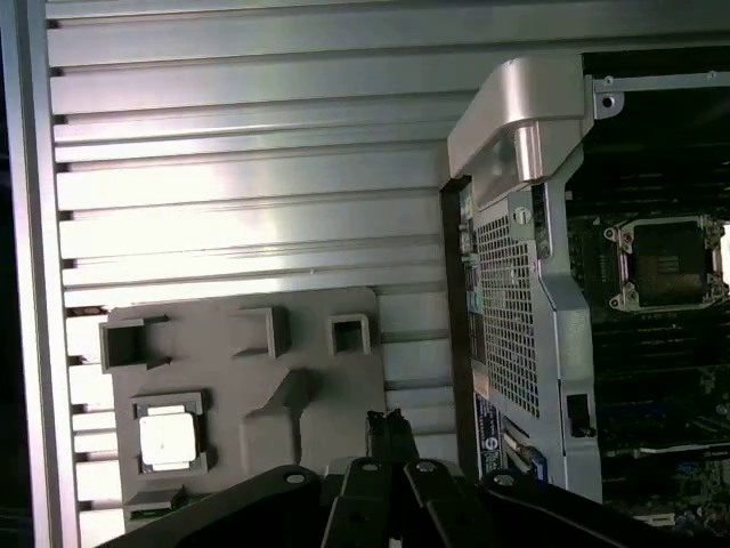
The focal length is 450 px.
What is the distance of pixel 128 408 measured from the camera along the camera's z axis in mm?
361

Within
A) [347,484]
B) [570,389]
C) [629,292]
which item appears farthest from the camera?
[629,292]

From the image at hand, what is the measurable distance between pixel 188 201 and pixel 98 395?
17.6cm

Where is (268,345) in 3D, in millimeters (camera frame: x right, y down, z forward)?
(-68, 46, 329)

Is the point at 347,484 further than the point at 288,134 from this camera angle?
No

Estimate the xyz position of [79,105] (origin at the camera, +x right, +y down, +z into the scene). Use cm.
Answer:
(-23.5, -14.6, 37.0)

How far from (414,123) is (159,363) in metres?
0.280

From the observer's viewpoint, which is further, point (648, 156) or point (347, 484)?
point (648, 156)

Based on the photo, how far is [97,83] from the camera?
37.1 centimetres

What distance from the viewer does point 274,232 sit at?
0.372 m

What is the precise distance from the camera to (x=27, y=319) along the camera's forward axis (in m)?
0.366

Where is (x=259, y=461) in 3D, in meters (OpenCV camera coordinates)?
(-0.052, 0.090, 0.226)

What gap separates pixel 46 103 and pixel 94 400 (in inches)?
9.77

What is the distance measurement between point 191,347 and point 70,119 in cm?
21.5

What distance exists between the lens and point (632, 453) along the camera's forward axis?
29.8cm

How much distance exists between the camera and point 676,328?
36.0 centimetres

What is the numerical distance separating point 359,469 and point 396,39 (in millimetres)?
362

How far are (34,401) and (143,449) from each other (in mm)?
105

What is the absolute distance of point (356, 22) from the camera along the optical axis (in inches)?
14.69

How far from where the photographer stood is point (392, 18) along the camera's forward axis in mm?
373

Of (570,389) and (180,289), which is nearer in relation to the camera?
(570,389)

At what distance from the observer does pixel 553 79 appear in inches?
8.16

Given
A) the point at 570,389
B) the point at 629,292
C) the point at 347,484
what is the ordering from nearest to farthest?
the point at 347,484 → the point at 570,389 → the point at 629,292
